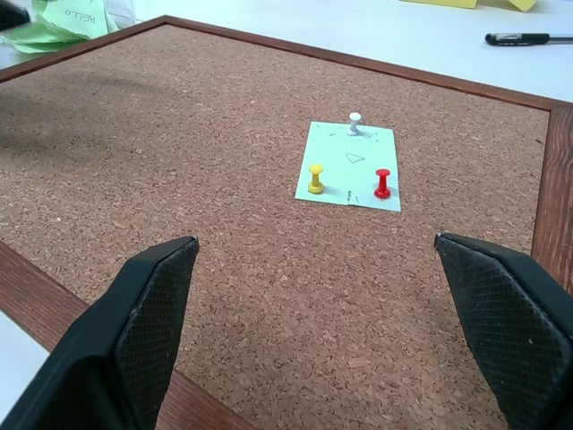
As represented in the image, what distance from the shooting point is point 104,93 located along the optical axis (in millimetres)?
248

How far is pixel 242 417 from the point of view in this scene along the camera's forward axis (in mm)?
101

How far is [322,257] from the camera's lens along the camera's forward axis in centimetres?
14.4

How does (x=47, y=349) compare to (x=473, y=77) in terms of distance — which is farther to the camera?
(x=473, y=77)

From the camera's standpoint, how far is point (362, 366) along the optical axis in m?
0.112

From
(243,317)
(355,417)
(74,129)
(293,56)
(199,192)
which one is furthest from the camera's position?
(293,56)

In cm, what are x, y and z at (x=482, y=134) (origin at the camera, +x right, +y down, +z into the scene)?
(12.1, -4.8, 21.5)

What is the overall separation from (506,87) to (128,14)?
0.365 metres

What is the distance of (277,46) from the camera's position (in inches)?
12.47

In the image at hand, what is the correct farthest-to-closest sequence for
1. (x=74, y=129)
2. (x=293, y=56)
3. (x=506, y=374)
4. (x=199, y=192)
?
(x=293, y=56), (x=74, y=129), (x=199, y=192), (x=506, y=374)

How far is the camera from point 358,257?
144 millimetres

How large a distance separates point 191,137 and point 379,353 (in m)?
0.155

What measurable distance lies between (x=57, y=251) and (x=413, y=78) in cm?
26.0

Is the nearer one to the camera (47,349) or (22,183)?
(47,349)

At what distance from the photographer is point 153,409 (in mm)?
69

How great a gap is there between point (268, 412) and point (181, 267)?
52mm

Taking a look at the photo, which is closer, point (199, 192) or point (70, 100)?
point (199, 192)

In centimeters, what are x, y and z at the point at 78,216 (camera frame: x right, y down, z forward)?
(-9.4, 0.2, 15.9)

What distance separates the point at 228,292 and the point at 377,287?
56 millimetres

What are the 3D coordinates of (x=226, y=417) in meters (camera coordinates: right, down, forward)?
(-0.016, 0.059, 0.101)

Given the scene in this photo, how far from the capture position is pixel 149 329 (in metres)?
0.069

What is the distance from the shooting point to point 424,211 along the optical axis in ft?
0.539

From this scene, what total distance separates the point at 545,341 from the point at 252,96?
0.731 feet
